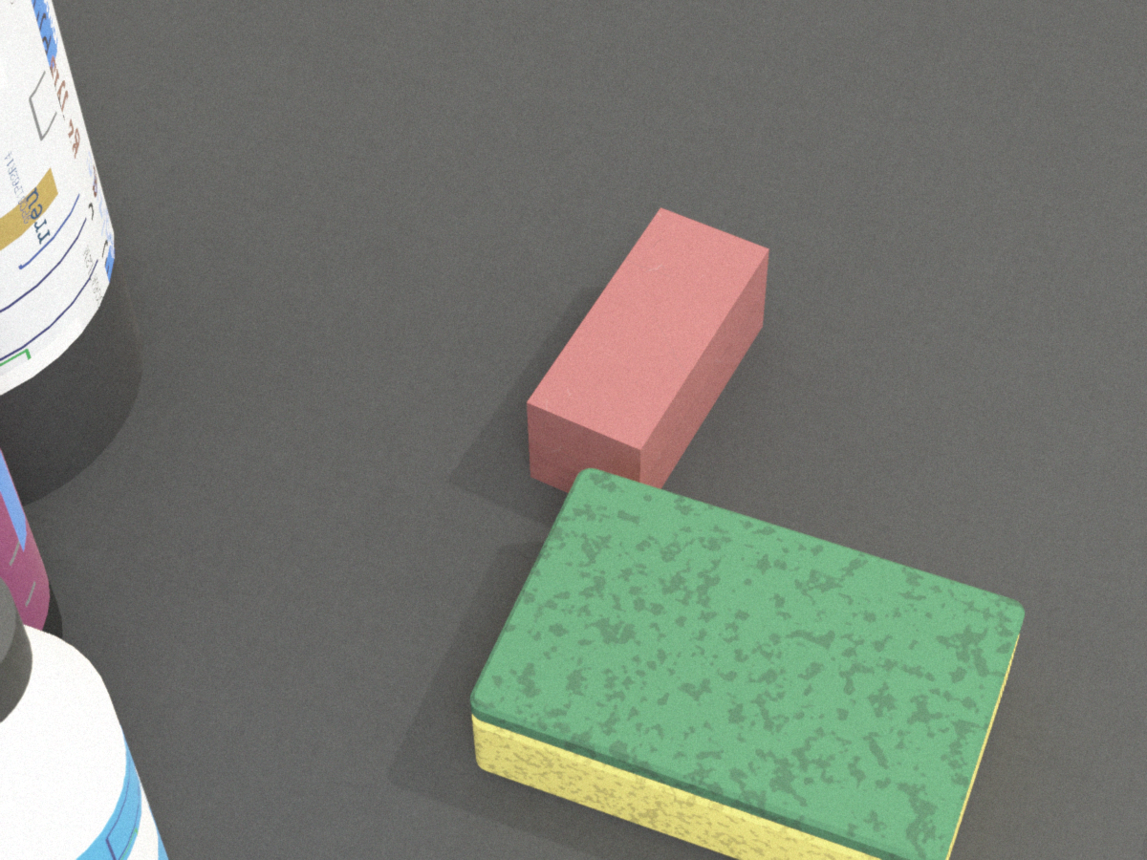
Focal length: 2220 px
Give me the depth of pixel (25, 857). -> ~37.3 centimeters
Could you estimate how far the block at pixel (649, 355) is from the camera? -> ~50.4 centimeters
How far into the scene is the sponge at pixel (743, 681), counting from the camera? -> ~45.3 centimeters
